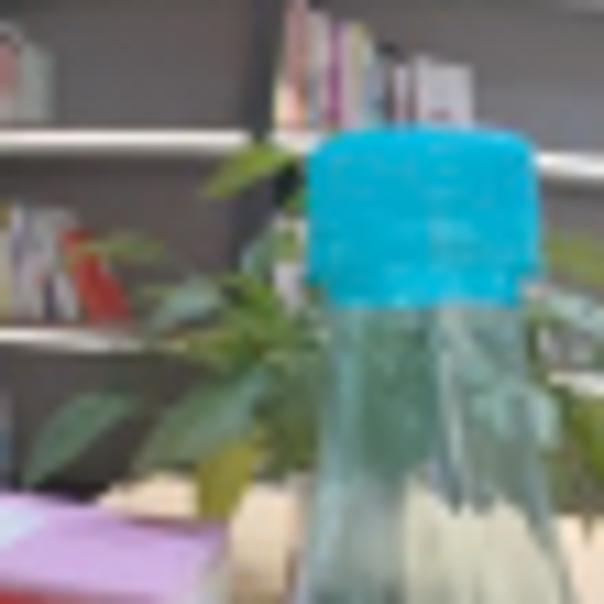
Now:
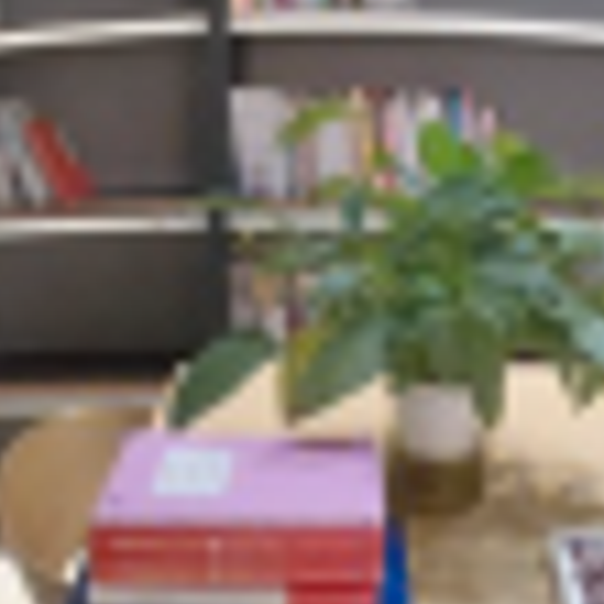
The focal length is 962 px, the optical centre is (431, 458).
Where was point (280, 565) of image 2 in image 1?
out of view
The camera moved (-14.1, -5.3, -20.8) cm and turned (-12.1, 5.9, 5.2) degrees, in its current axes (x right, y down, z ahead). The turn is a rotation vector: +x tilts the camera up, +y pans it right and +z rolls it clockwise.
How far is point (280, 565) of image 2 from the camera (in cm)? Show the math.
Match in image 1: out of view, so can't triangulate
Depth ≈ 66.1 cm
